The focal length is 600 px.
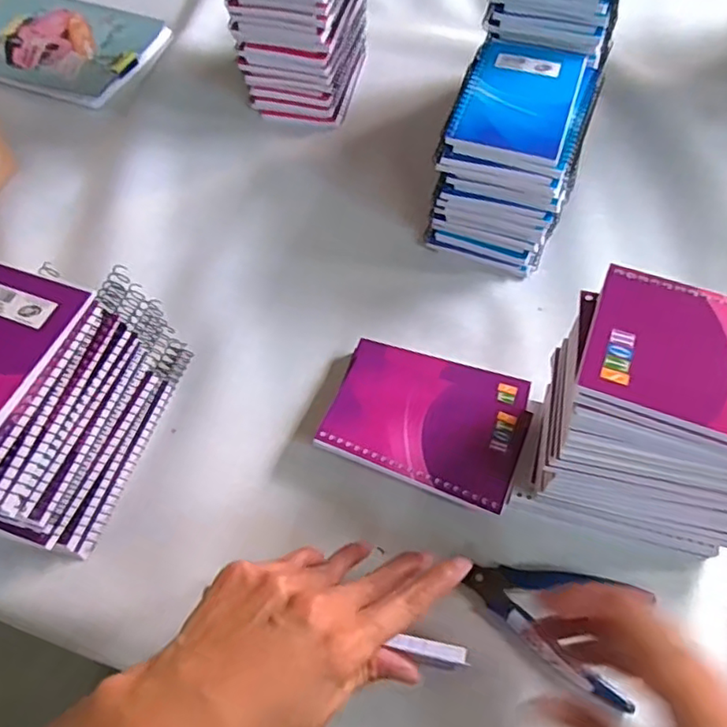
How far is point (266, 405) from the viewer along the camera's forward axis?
0.452 meters

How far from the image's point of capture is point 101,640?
372mm

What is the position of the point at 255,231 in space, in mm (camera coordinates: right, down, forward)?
(-98, -119, 544)

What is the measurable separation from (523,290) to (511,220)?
6.1 cm

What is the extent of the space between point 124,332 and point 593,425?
290 mm

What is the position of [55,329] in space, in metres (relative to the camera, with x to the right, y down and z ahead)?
(-0.175, -0.020, 0.343)

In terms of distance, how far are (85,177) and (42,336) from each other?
29.9 cm

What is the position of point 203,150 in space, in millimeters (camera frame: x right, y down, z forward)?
(-162, -216, 613)

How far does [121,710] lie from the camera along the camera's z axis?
24.4 centimetres

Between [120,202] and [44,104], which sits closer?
[120,202]

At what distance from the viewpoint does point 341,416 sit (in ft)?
1.358

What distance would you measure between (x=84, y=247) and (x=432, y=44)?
18.27 inches

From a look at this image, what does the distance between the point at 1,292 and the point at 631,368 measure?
0.353 m

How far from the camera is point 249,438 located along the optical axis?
17.15 inches

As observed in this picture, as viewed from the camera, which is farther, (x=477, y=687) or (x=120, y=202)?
(x=120, y=202)

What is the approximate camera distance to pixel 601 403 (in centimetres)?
29.3

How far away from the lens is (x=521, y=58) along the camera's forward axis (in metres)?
0.486

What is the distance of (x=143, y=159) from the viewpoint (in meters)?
0.601

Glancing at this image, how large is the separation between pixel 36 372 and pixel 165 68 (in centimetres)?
48.4

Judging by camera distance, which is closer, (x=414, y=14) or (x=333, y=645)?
(x=333, y=645)

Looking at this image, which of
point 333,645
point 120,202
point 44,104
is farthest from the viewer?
point 44,104

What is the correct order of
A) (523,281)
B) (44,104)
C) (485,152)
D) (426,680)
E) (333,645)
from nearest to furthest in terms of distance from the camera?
(333,645)
(426,680)
(485,152)
(523,281)
(44,104)

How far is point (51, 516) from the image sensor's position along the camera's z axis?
0.362 meters
